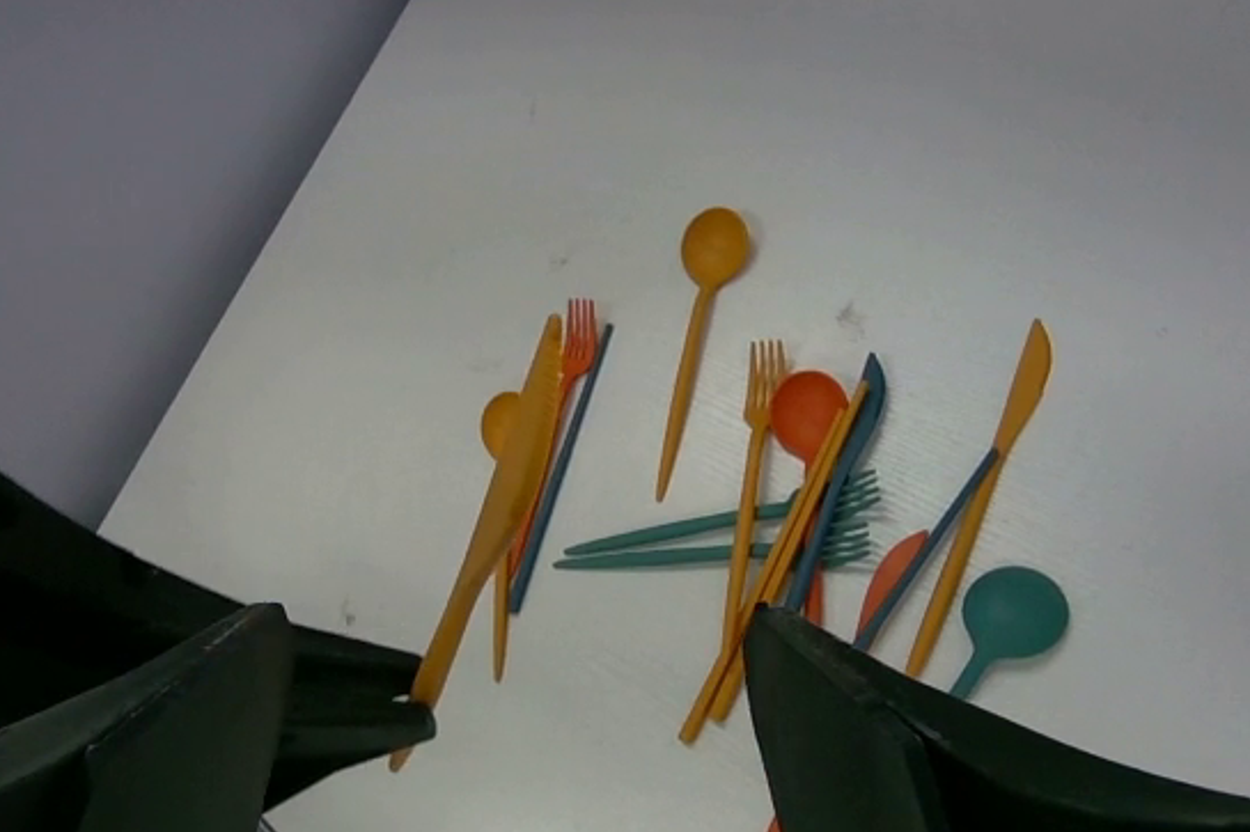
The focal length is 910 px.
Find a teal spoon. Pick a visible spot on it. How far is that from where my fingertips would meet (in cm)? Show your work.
Where the fingertips would meet: at (513, 625), depth ≈ 14.9 cm
Teal spoon: at (1017, 615), depth ≈ 40.0 cm
Ahead = object depth - fingertip depth = 40.0 - 14.9 = 25.1 cm
Right of the fingertips ≈ 22.5 cm
Down from the fingertips ≈ 3.2 cm
Distance = sqrt(ahead^2 + right^2 + down^2) = sqrt(25.1^2 + 22.5^2 + 3.2^2) = 33.9 cm
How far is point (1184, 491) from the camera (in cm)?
38.8
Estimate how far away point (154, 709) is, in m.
0.097
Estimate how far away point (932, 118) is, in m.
0.495
